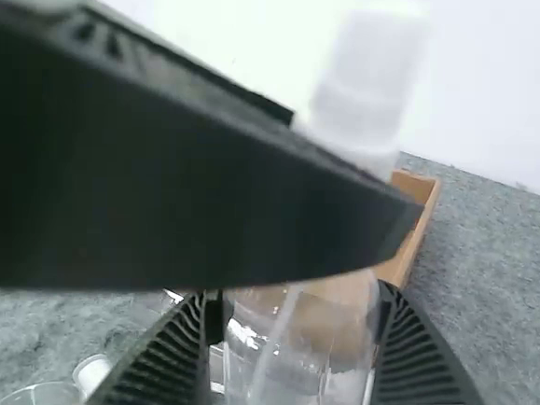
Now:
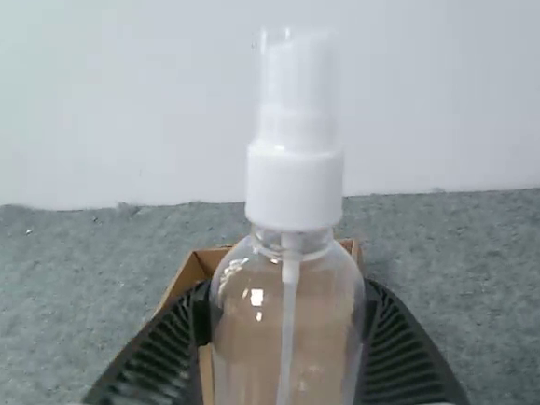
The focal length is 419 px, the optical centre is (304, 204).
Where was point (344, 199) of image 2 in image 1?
[420, 159]
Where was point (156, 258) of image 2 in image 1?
hidden
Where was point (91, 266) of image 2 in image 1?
hidden
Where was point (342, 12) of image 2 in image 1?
out of view
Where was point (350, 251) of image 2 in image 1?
[427, 190]
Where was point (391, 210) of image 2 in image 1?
[466, 185]
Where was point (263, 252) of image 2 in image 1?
moved
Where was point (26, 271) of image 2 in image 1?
hidden
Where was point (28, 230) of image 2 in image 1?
hidden
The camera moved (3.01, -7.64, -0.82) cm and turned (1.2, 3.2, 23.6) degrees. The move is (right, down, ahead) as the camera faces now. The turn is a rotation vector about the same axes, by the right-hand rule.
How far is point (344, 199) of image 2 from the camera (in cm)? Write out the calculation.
Match in image 1: (420, 159)
Lens distortion: small
With the camera's turn undone = (420, 159) rotated by (-1.2, -3.2, -23.6) degrees = (370, 131)
Shift in y = 131 - 199 = -68 px
Pixels from centre = 131 - 204 = -73 px
Depth = (focal length × move down - pixels from centre × move ahead) / shift = (419 × (-7.64) - (-73) × (-0.82)) / (-68) = (-3201.16 - 59.86) / (-68) = -3261.02 / (-68) = 48.0 cm
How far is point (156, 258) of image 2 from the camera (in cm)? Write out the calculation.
Match in image 1: hidden, so can't triangulate
Depth by eye ≈ 47.1 cm
